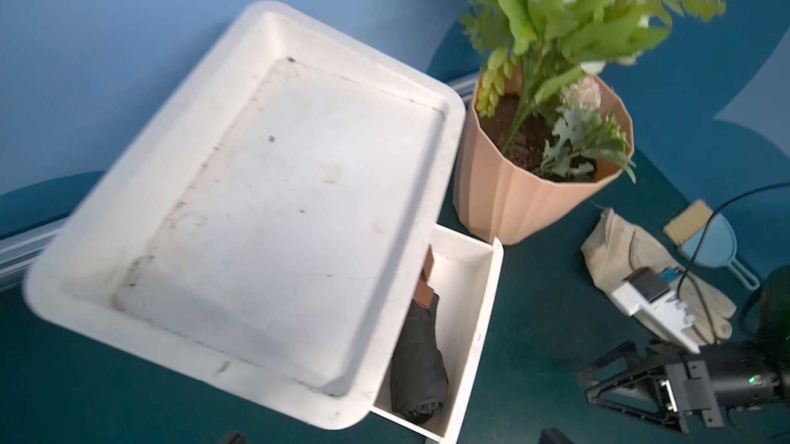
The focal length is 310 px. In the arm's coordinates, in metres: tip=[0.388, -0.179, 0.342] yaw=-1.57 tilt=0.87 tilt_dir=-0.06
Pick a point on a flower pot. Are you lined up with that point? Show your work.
Flower pot: at (506, 204)
Where the gripper would land if lowered vertically: (376, 401)
Offset right in the picture ≈ 0.159 m
Offset up in the picture ≈ 0.216 m
Picture right, in the arm's axes = (cos(yaw), sin(yaw)) = (cos(-1.57), sin(-1.57)) = (0.001, -1.000)
Picture up, in the arm's axes = (-sin(yaw), cos(yaw)) = (1.000, 0.001)
Move = offset right · picture right + offset up · picture up = 0.159 · (0.001, -1.000) + 0.216 · (1.000, 0.001) = (0.216, -0.159) m
Goal = tip + move = (0.388, -0.179) + (0.216, -0.159) = (0.604, -0.338) m
Distance to move = √(0.216² + (-0.159)²) = 0.268 m
Lined up (within 0.02 m)? 0.268 ≥ 0.02, so no
